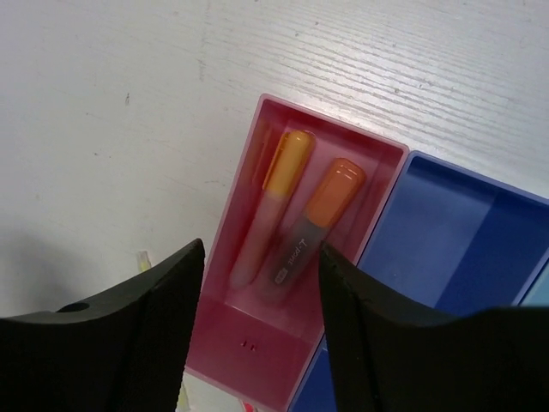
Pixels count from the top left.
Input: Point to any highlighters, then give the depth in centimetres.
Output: (x=277, y=202), 22.3 centimetres
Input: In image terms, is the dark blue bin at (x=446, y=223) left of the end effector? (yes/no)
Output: no
